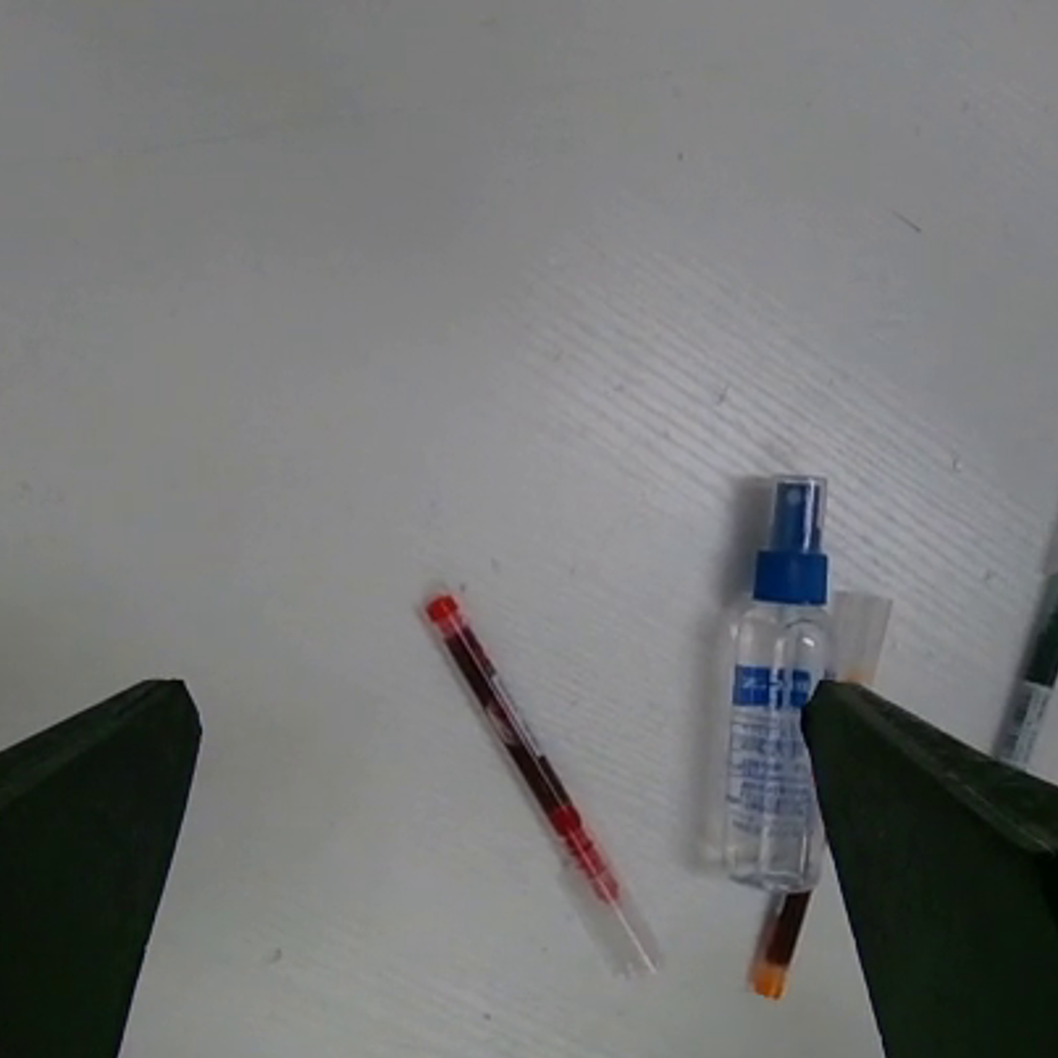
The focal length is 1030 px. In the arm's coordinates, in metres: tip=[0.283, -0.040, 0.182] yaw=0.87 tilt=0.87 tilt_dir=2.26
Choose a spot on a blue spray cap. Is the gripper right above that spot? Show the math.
Blue spray cap: at (791, 573)
Spot straight below the gripper: (408, 619)
Error right in the picture ≈ 0.115 m
Error up in the picture ≈ 0.014 m
Picture right, in the arm's axes = (cos(yaw), sin(yaw)) = (cos(0.87), sin(0.87)) = (0.645, 0.764)
Picture up, in the arm's axes = (-sin(yaw), cos(yaw)) = (-0.764, 0.645)
Move = error right × picture right + error up × picture up = 0.115 × (0.645, 0.764) + 0.014 × (-0.764, 0.645) = (0.063, 0.097) m
Target = tip + move = (0.283, -0.040) + (0.063, 0.097) = (0.346, 0.057) m
Distance to move = √(0.063² + 0.097²) = 0.116 m
Lined up (within 0.02 m)? 0.116 ≥ 0.02, so no
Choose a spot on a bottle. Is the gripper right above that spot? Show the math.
Bottle: at (786, 641)
Spot straight below the gripper: (408, 619)
Error right in the picture ≈ 0.115 m
Error up in the picture ≈ -0.008 m
Picture right, in the arm's axes = (cos(yaw), sin(yaw)) = (cos(0.87), sin(0.87)) = (0.645, 0.764)
Picture up, in the arm's axes = (-sin(yaw), cos(yaw)) = (-0.764, 0.645)
Move = error right × picture right + error up × picture up = 0.115 × (0.645, 0.764) + (-0.008) × (-0.764, 0.645) = (0.080, 0.083) m
Target = tip + move = (0.283, -0.040) + (0.080, 0.083) = (0.363, 0.043) m
Distance to move = √(0.080² + 0.083²) = 0.115 m
Lined up (within 0.02 m)? 0.115 ≥ 0.02, so no
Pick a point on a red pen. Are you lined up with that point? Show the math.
Red pen: at (613, 914)
Spot straight below the gripper: (408, 619)
Error right in the picture ≈ 0.067 m
Error up in the picture ≈ -0.099 m
Picture right, in the arm's axes = (cos(yaw), sin(yaw)) = (cos(0.87), sin(0.87)) = (0.645, 0.764)
Picture up, in the arm's axes = (-sin(yaw), cos(yaw)) = (-0.764, 0.645)
Move = error right × picture right + error up × picture up = 0.067 × (0.645, 0.764) + (-0.099) × (-0.764, 0.645) = (0.119, -0.013) m
Target = tip + move = (0.283, -0.040) + (0.119, -0.013) = (0.402, -0.053) m
Distance to move = √(0.119² + (-0.013)²) = 0.120 m
Lined up (within 0.02 m)? 0.120 ≥ 0.02, so no
